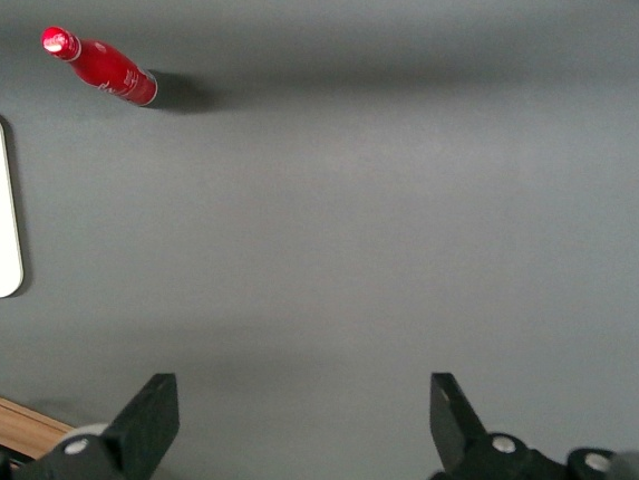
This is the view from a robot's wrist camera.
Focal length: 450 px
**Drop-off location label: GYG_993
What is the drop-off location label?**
The drop-off location label is GYG_993.

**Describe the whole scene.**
The camera looks onto a mostly empty grey surface, with a small red bottle near the top left and part of a white object at the left edge. Two dark gripper fingers reach in from the bottom, and a piece of wood-coloured material shows in the lower left corner.

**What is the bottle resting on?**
The bottle is on a plain grey surface.

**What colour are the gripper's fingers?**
The gripper's fingers are black.

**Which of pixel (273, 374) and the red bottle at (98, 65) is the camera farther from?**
pixel (273, 374)

